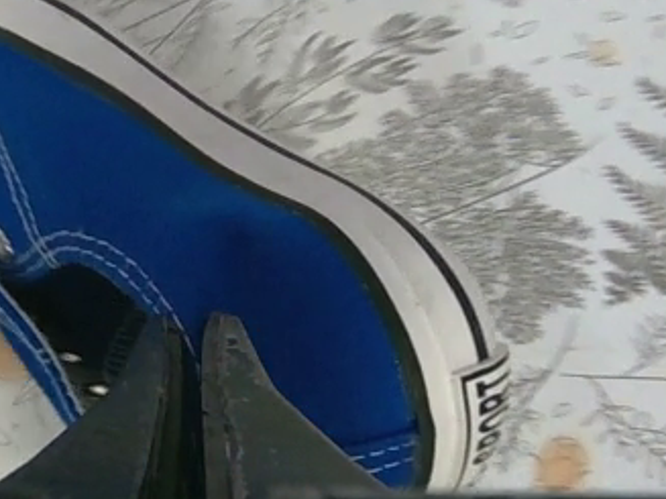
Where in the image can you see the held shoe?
[204, 208]

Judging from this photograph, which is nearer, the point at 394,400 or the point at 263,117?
the point at 394,400

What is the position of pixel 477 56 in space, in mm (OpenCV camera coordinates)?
(55, -76, 356)

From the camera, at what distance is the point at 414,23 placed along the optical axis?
35.3 cm

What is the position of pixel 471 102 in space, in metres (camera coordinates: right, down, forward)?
(0.052, -0.057, 0.355)

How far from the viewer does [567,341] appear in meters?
0.355

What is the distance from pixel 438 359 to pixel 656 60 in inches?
10.13

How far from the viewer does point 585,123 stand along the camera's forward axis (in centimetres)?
36.1

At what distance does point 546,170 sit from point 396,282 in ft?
0.708

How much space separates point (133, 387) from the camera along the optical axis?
10.6 cm

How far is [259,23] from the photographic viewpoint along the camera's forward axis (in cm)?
34.4

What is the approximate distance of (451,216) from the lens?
351 millimetres

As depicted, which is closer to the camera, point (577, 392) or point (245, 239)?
point (245, 239)

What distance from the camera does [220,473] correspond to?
0.085 metres

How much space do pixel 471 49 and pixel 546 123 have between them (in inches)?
1.61

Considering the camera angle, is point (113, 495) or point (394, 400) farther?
point (394, 400)

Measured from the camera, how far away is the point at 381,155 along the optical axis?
13.71 inches

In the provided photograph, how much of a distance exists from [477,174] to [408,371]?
8.35 inches
